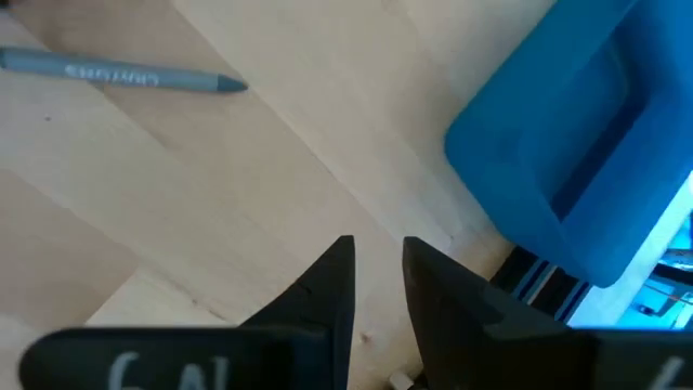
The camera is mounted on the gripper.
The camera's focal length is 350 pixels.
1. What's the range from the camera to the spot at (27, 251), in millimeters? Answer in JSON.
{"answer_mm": 143}
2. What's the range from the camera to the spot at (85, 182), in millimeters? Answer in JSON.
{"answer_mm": 147}
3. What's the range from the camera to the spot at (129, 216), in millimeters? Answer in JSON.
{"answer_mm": 156}
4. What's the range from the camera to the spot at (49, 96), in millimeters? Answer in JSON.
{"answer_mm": 137}
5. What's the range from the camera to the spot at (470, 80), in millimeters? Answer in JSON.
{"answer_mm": 219}
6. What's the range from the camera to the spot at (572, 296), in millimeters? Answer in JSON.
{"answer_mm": 264}
